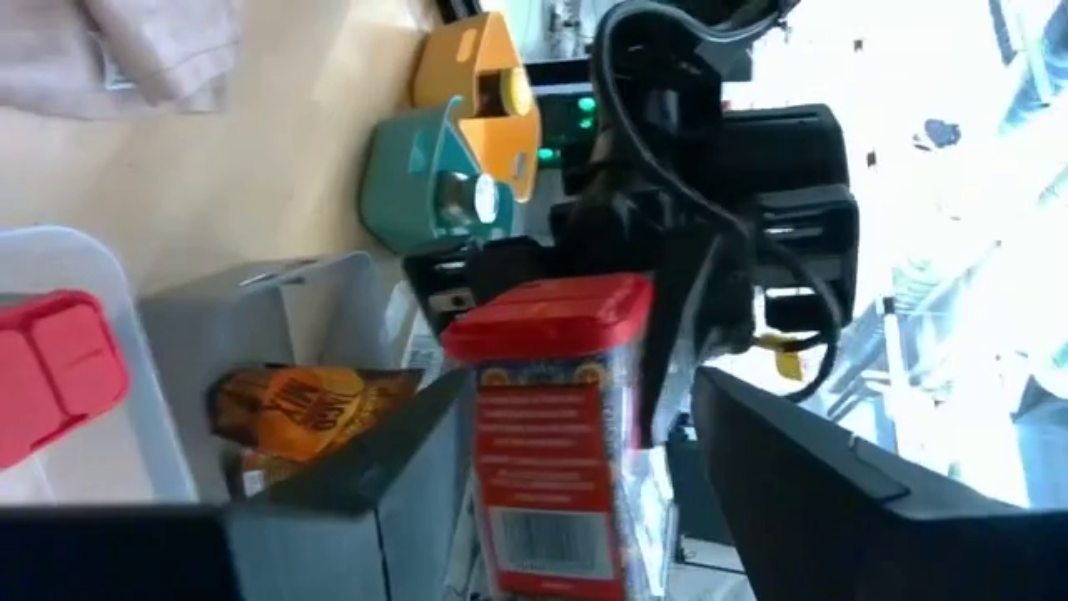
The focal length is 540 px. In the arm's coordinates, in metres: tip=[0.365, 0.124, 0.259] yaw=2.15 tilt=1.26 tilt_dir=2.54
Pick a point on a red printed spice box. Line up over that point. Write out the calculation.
Red printed spice box: pixel (543, 436)
Going straight down, the gripper lands at: (8, 357)
Error right in the picture ≈ 0.011 m
Error up in the picture ≈ -0.012 m
Picture right, in the arm's axes = (cos(yaw), sin(yaw)) = (cos(2.15), sin(2.15)) = (-0.547, 0.837)
Picture up, in the arm's axes = (-sin(yaw), cos(yaw)) = (-0.837, -0.547)
Move = error right * picture right + error up * picture up = 0.011 * (-0.547, 0.837) + (-0.012) * (-0.837, -0.547) = (0.004, 0.016) m
New position = tip + move = (0.365, 0.124) + (0.004, 0.016) = (0.369, 0.140) m
Length of the move = sqrt(0.004^2 + 0.016^2) = 0.016 m
Lined up before the move (within 0.02 m)? 0.016 < 0.02, so yes
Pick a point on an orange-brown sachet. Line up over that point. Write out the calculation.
Orange-brown sachet: pixel (301, 409)
Going straight down, the gripper lands at: (8, 357)
Error right in the picture ≈ 0.163 m
Error up in the picture ≈ -0.048 m
Picture right, in the arm's axes = (cos(yaw), sin(yaw)) = (cos(2.15), sin(2.15)) = (-0.547, 0.837)
Picture up, in the arm's axes = (-sin(yaw), cos(yaw)) = (-0.837, -0.547)
Move = error right * picture right + error up * picture up = 0.163 * (-0.547, 0.837) + (-0.048) * (-0.837, -0.547) = (-0.049, 0.163) m
New position = tip + move = (0.365, 0.124) + (-0.049, 0.163) = (0.316, 0.287) m
Length of the move = sqrt((-0.049)^2 + 0.163^2) = 0.170 m
Lined up before the move (within 0.02 m)? 0.170 >= 0.02, so no
